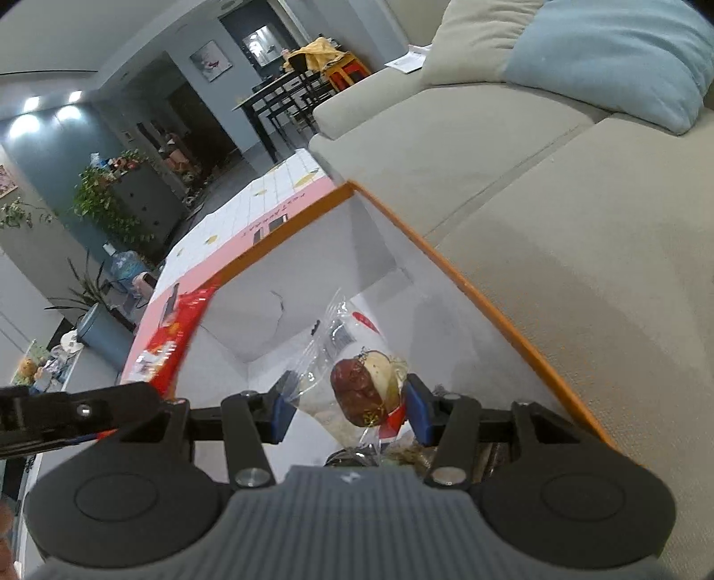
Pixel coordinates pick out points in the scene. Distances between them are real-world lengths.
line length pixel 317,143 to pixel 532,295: 944 mm
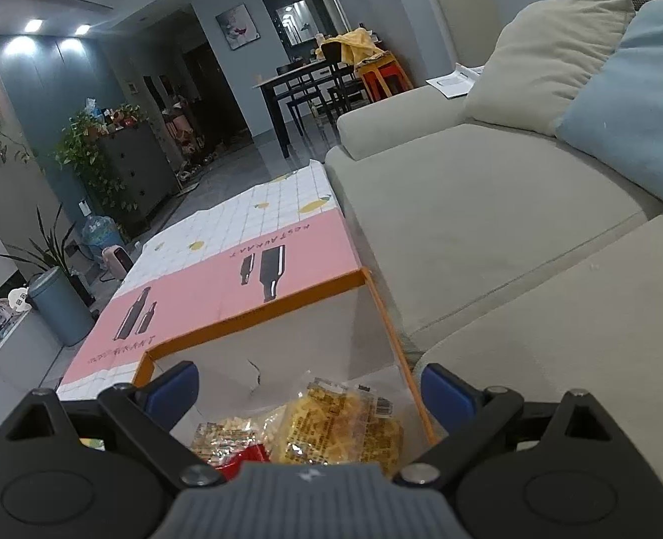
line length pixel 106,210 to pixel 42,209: 762 mm
